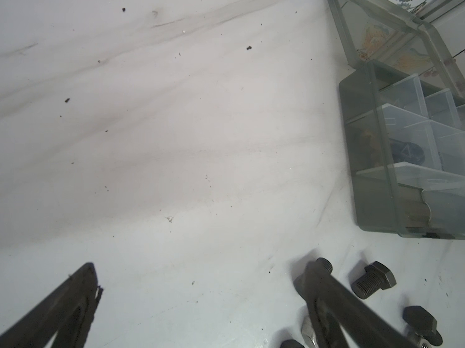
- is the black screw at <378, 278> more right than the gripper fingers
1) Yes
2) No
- 1
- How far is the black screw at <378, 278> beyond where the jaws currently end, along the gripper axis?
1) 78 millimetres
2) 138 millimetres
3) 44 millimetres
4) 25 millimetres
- 1
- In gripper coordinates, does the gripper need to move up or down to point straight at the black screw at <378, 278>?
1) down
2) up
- 1
